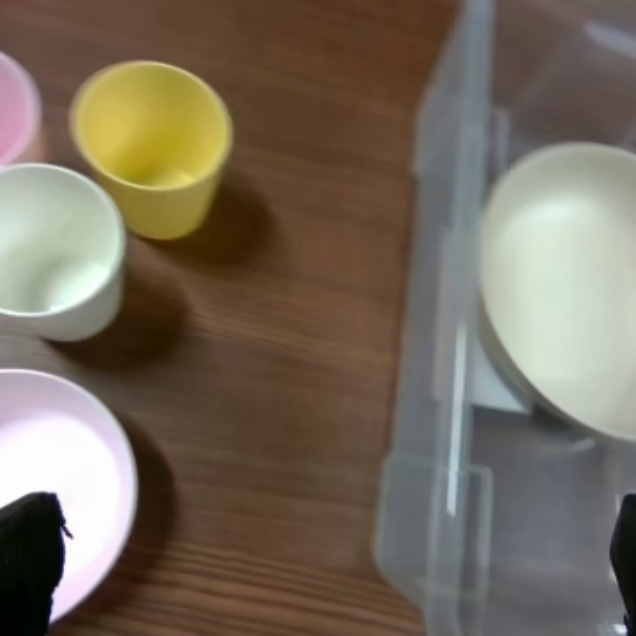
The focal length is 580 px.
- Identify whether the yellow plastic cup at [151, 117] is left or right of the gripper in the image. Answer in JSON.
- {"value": "left"}
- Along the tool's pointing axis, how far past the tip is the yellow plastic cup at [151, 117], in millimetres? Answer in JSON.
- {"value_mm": 279}
